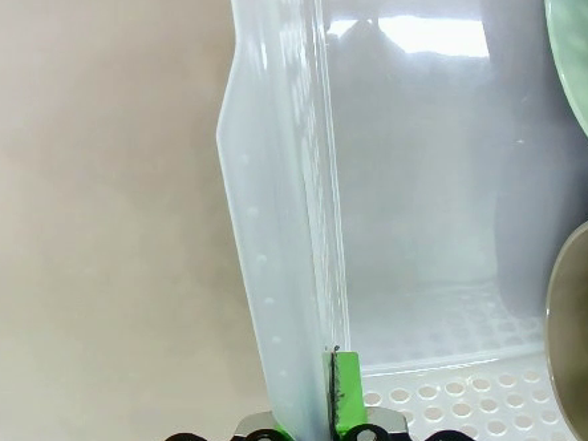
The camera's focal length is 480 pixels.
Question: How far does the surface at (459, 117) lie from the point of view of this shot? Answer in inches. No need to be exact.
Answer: That's 6in.

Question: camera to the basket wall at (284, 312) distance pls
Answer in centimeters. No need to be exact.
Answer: About 9cm.

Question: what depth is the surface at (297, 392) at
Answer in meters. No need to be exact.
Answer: I'd estimate 0.10m.

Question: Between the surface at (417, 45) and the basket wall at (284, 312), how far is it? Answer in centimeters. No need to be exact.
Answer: approx 10cm

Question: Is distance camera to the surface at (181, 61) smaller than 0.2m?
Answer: Yes

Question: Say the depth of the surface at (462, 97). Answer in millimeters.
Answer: Roughly 158mm.

